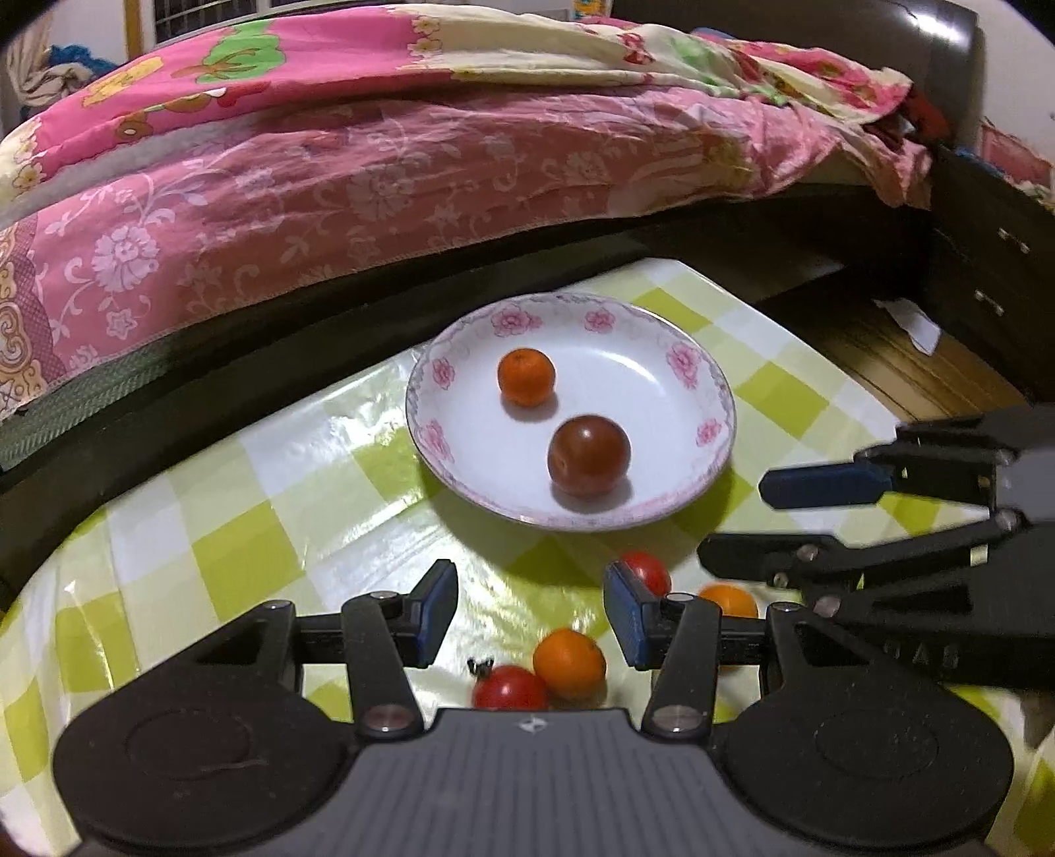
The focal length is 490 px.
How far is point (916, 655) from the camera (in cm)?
7.9
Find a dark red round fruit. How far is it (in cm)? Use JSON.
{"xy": [587, 459], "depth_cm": 22.9}
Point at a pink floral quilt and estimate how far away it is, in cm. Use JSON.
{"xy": [254, 162], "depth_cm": 21.7}
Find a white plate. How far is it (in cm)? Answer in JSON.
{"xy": [628, 367], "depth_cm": 31.4}
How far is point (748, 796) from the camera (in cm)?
4.2
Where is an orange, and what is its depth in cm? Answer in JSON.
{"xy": [525, 370], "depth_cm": 27.6}
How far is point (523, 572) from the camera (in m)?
0.232
